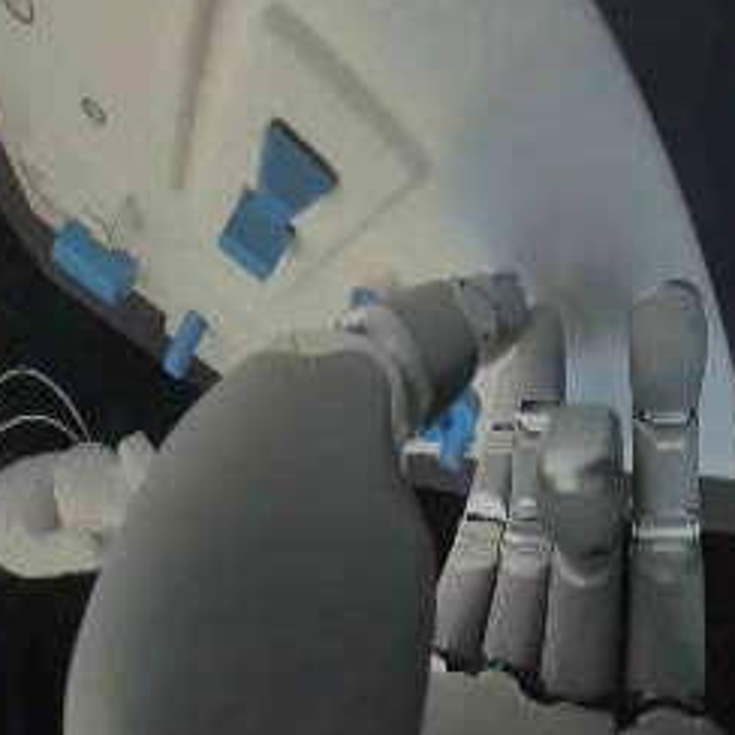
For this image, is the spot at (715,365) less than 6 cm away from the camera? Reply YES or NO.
NO
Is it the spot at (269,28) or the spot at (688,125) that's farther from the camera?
the spot at (269,28)
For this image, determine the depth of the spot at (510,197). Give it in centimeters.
about 10.2 cm
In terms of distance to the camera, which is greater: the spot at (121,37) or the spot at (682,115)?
the spot at (121,37)
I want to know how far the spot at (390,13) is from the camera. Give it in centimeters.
about 7.9 cm
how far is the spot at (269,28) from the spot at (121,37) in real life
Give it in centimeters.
about 5.6 cm
